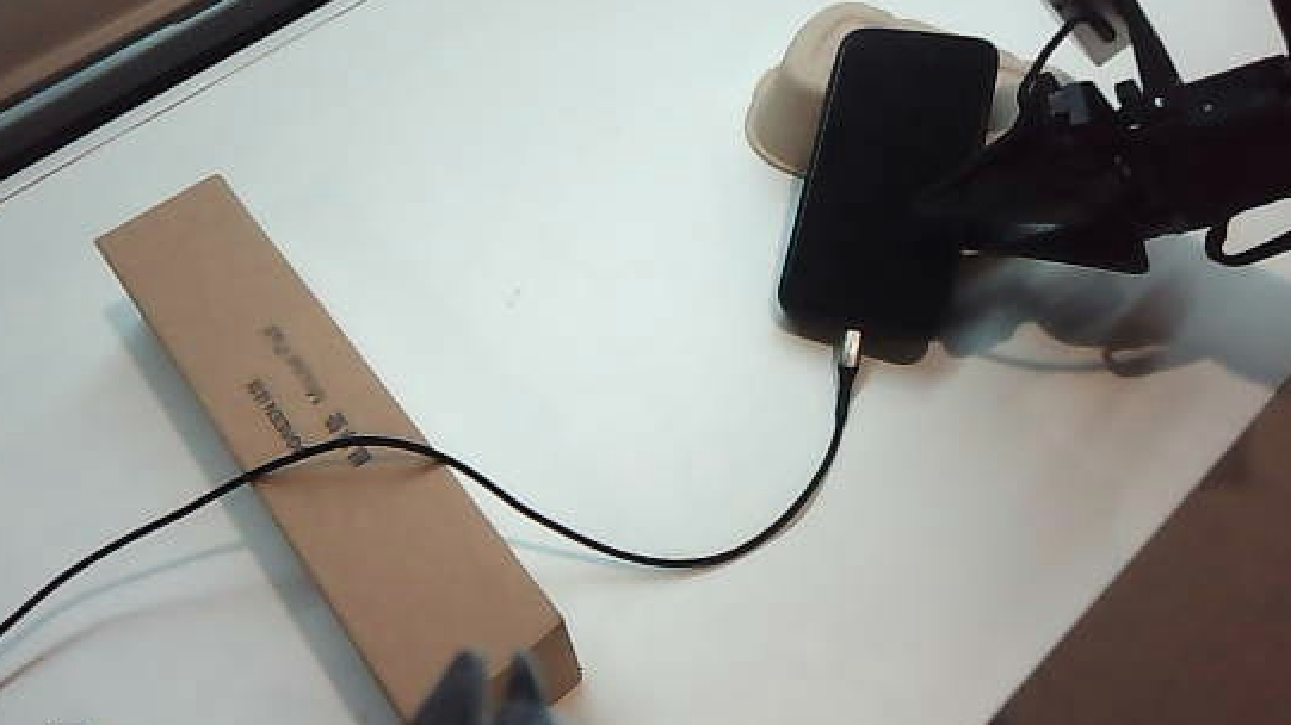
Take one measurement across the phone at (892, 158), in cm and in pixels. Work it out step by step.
Real span ~ 16.2 cm
Edge pixels: (856, 329), (920, 33)
Span in pixels = sqrt((920 - 856)**2 + (329 - 33)**2) = 303 px
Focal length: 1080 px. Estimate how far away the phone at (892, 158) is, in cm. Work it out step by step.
Depth = focal length * real span / span in pixels = 1080 * 16.2 / 303 = 57.7 cm
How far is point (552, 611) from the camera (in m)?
0.404
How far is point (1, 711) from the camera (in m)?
0.457
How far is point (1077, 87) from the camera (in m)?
0.439
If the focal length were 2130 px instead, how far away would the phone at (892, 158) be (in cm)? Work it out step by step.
Depth = focal length * real span / span in pixels = 2130 * 16.2 / 303 = 113.9 cm
